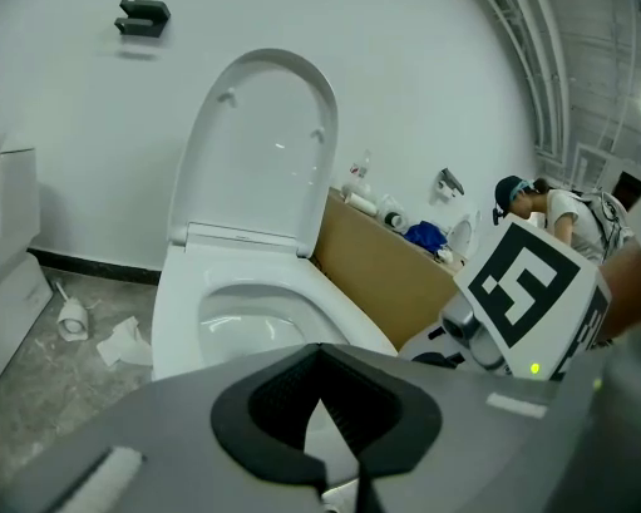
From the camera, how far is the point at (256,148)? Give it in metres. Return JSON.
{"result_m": 0.416}
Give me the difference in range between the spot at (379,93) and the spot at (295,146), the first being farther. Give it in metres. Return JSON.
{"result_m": 0.208}
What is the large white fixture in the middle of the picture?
A toilet
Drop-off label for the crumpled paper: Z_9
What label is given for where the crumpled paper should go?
Z_9
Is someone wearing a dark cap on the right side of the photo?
Yes, a person on the right is wearing a dark cap.
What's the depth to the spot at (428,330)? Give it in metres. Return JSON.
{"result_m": 0.151}
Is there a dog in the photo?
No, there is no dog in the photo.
